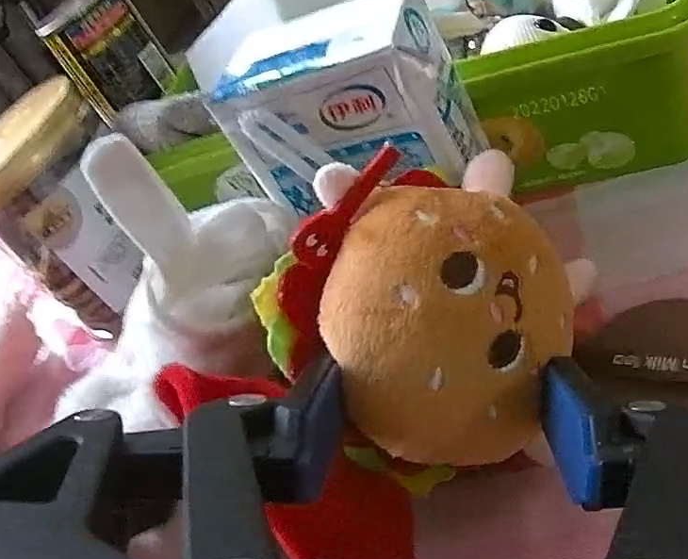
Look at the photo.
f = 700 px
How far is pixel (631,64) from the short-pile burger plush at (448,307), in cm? 13.4
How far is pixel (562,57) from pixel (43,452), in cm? 19.0
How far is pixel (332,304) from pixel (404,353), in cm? 1.9
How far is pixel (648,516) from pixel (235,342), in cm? 14.6
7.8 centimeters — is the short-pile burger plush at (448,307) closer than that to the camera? no
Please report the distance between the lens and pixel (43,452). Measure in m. 0.085
